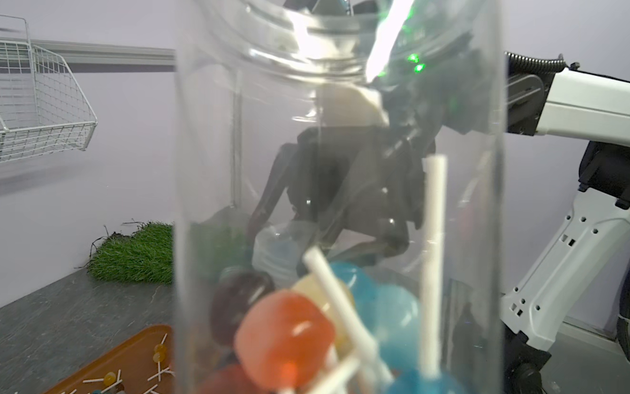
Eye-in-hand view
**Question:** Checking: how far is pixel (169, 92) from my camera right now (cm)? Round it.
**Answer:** Depth: 77 cm.

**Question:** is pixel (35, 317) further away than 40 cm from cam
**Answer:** yes

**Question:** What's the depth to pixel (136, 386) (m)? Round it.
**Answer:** It's roughly 0.45 m from the lens.

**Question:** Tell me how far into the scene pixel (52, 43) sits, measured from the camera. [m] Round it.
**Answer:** It's roughly 0.52 m from the lens.

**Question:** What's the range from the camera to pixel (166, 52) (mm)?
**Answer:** The depth is 711 mm.

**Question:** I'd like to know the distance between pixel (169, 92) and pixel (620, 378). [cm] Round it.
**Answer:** I get 105 cm.

